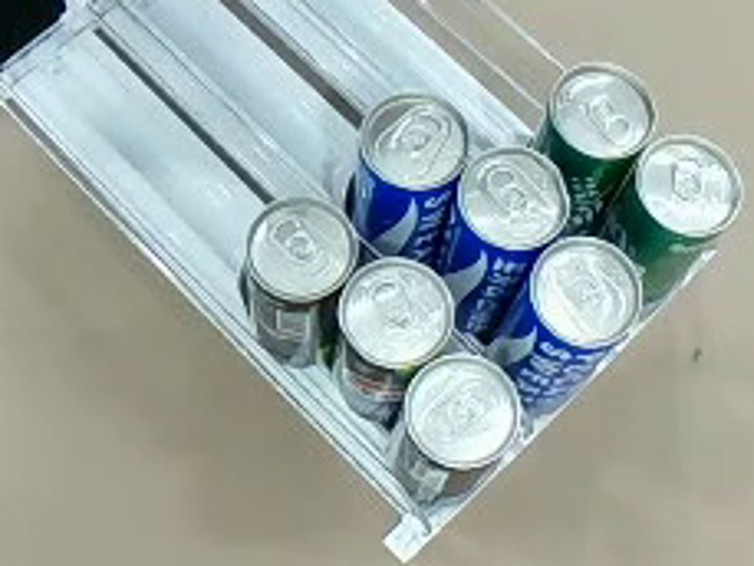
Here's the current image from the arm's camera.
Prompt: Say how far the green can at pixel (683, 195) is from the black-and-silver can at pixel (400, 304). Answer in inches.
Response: About 5.6 in, straight-line.

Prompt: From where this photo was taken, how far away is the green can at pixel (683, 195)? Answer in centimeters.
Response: The green can at pixel (683, 195) sits about 53.3 cm away.

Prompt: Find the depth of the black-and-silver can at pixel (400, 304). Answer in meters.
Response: The black-and-silver can at pixel (400, 304) sits about 0.530 m away.

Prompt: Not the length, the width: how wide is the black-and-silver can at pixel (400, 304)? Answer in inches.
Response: Somewhere near 1.9 in.

